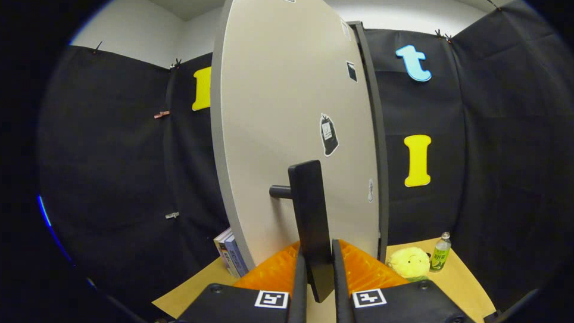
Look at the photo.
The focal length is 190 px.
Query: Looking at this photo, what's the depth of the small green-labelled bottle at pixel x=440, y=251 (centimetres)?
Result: 48.3 centimetres
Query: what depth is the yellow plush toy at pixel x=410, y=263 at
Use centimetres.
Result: 53.8 centimetres
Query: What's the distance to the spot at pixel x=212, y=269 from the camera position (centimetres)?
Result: 75.4 centimetres
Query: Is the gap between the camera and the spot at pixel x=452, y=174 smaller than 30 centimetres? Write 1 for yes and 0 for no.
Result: 0
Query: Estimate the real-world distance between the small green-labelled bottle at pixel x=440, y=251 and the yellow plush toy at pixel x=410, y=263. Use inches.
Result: 5.1 inches
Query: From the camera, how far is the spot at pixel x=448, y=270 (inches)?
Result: 17.6 inches
